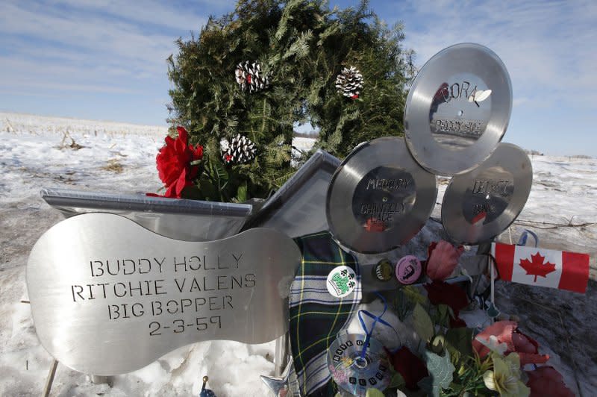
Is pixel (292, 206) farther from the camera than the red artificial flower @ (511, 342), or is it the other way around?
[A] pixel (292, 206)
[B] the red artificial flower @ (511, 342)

A

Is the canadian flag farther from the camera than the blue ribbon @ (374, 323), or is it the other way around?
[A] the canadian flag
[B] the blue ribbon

A

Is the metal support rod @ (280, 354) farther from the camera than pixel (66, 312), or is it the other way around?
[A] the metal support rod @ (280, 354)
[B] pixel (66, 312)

A

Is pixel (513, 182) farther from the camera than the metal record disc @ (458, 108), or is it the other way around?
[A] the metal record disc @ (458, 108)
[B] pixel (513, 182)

B

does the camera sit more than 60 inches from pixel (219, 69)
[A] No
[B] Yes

A

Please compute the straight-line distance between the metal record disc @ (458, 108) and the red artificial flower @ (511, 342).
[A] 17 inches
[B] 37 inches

A

